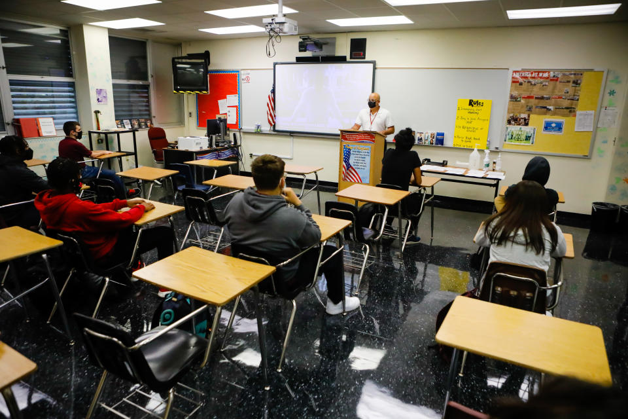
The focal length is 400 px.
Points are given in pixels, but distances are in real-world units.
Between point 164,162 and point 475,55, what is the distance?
17.9 feet

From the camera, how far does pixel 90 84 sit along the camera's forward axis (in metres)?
6.73

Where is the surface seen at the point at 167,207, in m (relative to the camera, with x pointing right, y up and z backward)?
(-1.18, 0.02, -3.24)

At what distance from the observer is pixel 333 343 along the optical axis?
8.79ft

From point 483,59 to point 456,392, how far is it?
200 inches

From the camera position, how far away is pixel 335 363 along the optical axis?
97.4 inches

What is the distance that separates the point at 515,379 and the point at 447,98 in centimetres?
472

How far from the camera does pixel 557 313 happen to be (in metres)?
3.12

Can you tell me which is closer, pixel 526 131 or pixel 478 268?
pixel 478 268

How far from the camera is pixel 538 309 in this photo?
2139 millimetres

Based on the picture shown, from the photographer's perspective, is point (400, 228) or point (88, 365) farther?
point (400, 228)

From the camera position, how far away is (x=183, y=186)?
556 centimetres

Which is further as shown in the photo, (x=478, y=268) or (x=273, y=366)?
(x=478, y=268)

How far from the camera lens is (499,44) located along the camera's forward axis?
5.72m

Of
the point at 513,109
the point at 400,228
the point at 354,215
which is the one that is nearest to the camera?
the point at 354,215

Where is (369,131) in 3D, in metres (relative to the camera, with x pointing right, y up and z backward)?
(0.73, 1.03, -5.29)

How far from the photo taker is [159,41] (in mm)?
8109

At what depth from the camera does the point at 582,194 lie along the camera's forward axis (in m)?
5.71

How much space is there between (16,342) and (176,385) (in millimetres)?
1239

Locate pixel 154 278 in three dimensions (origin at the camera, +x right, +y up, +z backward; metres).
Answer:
(-0.79, -0.34, -1.99)

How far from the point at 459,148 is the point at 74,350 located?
18.4 ft

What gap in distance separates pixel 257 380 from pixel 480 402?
4.07 ft

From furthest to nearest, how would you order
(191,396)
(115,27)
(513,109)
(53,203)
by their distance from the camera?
(115,27)
(513,109)
(53,203)
(191,396)
